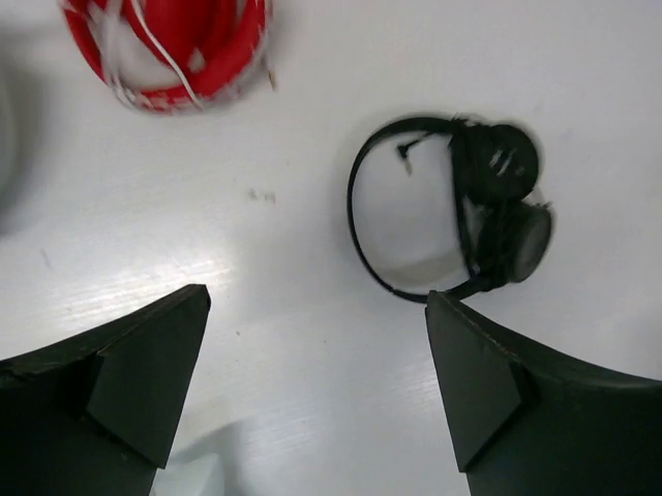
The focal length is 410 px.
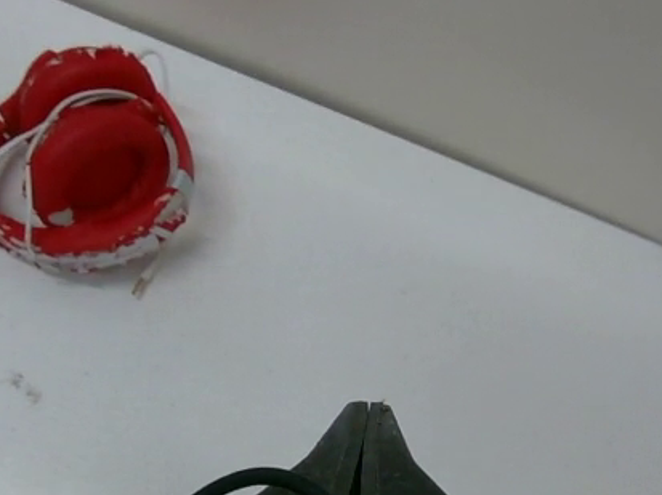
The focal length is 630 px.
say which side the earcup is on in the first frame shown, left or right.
right
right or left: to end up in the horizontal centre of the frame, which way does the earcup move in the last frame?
right
